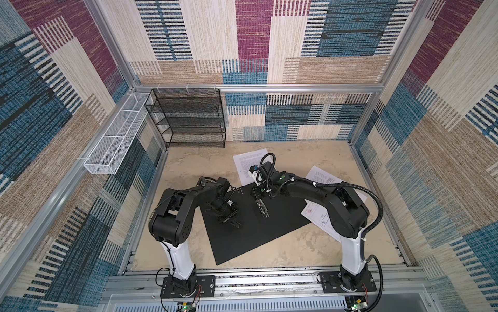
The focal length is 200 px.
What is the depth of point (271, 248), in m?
0.845
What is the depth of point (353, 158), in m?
1.159
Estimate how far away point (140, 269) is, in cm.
80.2
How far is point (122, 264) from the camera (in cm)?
85.2
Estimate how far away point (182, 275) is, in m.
0.616
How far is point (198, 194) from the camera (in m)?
0.580
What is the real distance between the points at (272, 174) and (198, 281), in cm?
49.8
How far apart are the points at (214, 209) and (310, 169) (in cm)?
59.3
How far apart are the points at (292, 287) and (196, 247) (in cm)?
42.0
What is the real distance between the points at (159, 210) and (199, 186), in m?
0.165
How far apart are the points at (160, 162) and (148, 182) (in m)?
0.163
